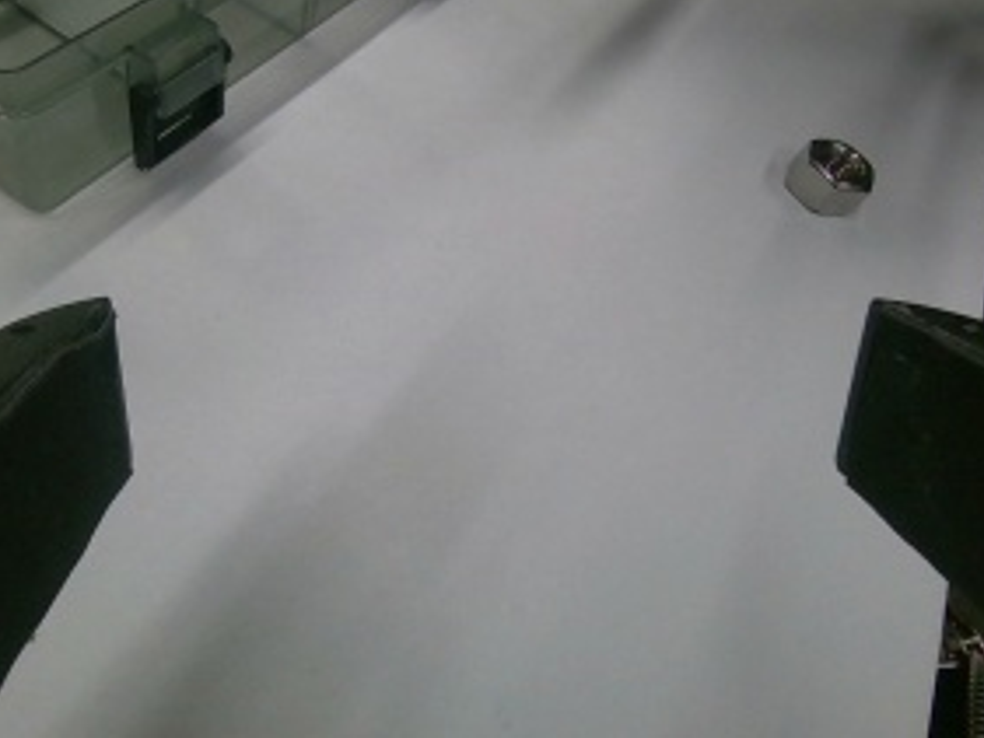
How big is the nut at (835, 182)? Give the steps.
True span: about 2.2 cm
Endpoints: (804, 151), (859, 205)
Span in pixels = sqrt((859 - 804)^2 + (205 - 151)^2) = 77 px
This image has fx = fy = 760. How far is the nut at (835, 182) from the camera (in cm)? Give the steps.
Distance = focal length * true span / span in pixels = 760 * 2.2 / 77 = 21.7 cm
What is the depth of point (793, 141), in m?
0.25
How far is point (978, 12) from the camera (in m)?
0.32
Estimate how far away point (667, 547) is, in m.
0.16
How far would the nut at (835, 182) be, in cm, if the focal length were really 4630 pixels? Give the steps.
Distance = focal length * true span / span in pixels = 4630 * 2.2 / 77 = 132.3 cm
